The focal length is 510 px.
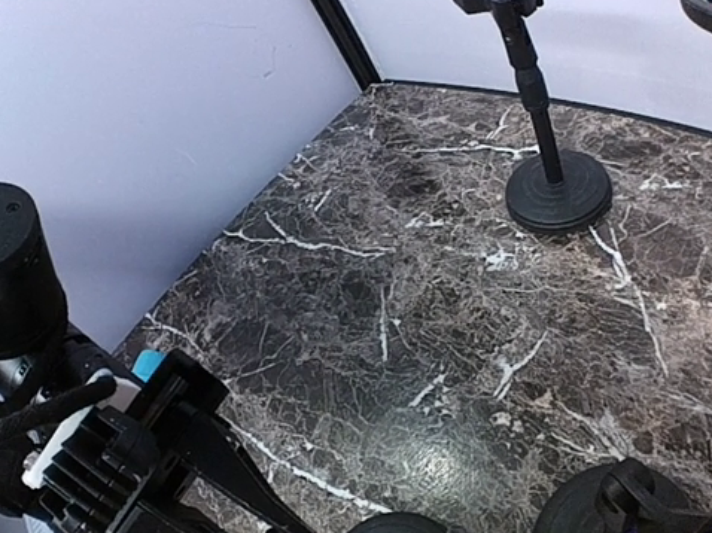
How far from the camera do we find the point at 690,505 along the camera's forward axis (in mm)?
256

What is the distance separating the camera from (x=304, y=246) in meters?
0.608

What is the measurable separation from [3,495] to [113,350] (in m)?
0.324

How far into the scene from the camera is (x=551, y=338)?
39.2cm

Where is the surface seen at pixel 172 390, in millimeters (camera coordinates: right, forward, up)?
(-81, 210, -54)

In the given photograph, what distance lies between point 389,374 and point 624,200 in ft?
0.919

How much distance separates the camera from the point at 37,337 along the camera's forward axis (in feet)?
0.646

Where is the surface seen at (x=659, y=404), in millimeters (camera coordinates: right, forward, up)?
(221, 316, -96)

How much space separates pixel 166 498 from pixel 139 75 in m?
0.589

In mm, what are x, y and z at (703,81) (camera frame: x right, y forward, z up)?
(362, 426, 199)

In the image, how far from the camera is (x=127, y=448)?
0.415ft

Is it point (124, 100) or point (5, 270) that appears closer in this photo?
point (5, 270)

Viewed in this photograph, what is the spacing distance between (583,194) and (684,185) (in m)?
0.107

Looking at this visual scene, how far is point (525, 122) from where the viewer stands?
57.9 cm

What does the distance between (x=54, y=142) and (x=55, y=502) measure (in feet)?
1.908

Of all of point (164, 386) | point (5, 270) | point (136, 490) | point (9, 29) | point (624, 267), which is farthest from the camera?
point (9, 29)

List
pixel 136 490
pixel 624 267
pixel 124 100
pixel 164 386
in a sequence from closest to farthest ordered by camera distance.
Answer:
pixel 136 490 → pixel 164 386 → pixel 624 267 → pixel 124 100

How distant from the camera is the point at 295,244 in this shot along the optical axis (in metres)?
0.615

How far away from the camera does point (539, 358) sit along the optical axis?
15.19 inches

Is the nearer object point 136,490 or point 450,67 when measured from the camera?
point 136,490

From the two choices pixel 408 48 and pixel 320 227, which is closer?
pixel 320 227

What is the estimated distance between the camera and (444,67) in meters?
0.713

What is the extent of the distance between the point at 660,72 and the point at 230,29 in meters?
0.570
